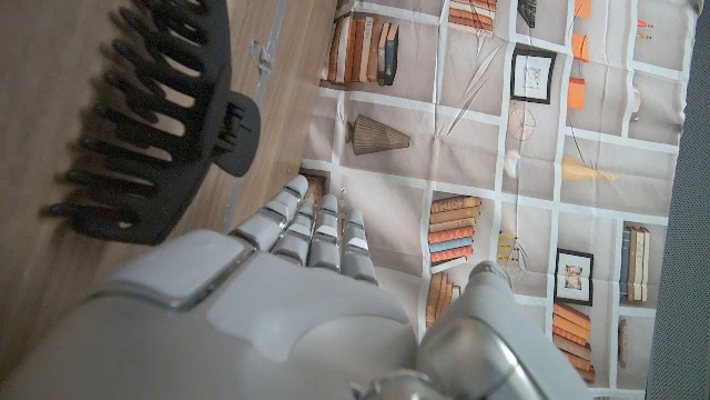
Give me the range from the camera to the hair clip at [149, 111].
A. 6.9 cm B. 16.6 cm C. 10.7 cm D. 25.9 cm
C.
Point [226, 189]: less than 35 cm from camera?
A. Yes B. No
A.
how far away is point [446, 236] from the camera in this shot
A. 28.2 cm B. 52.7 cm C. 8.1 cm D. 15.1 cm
B.
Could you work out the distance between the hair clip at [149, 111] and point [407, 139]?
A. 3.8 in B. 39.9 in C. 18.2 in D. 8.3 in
C.
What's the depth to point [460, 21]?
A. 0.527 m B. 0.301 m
A.
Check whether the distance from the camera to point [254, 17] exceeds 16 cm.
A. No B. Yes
B.
